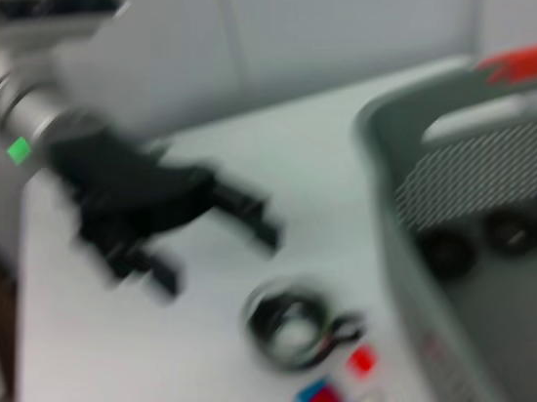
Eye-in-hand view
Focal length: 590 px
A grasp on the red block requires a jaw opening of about 0.023 m.
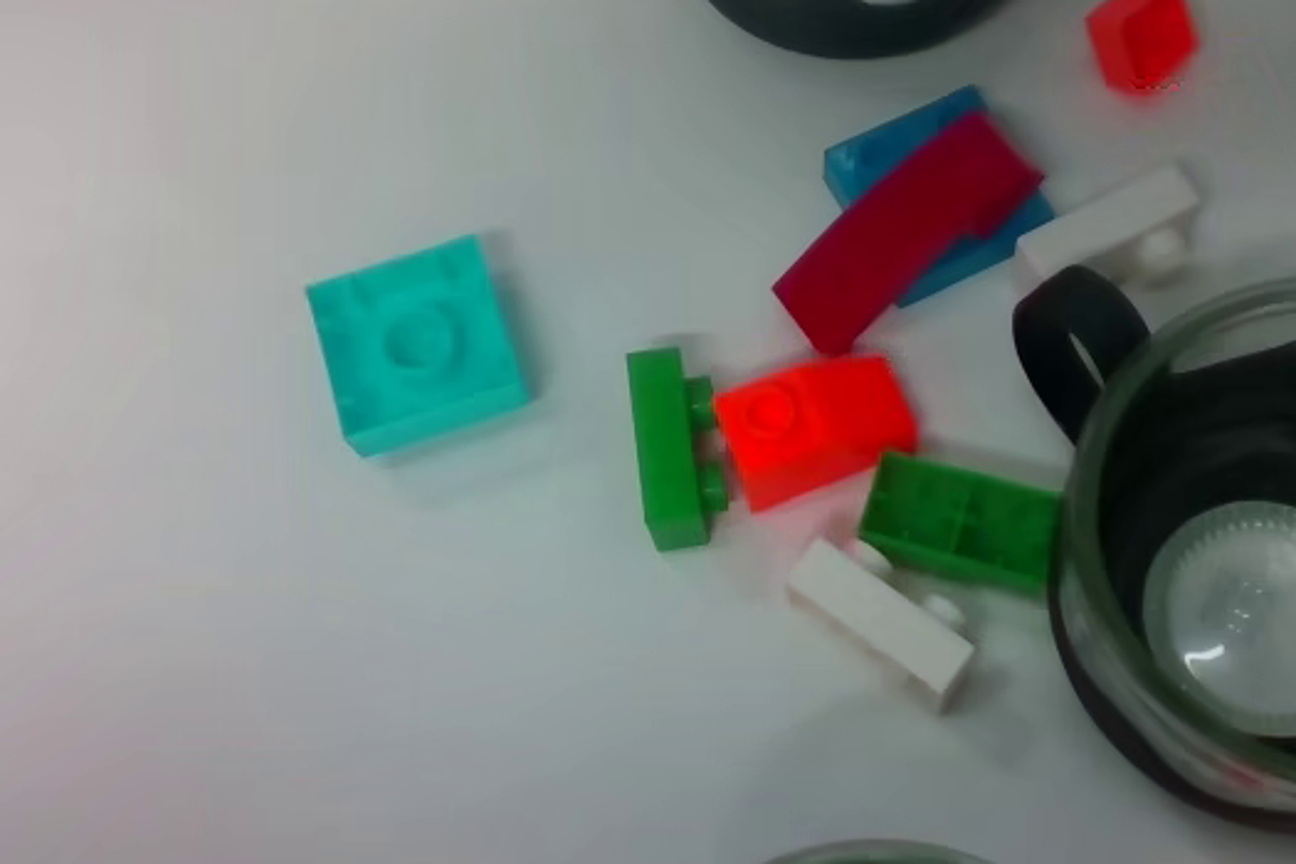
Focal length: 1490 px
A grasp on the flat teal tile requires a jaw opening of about 0.032 m.
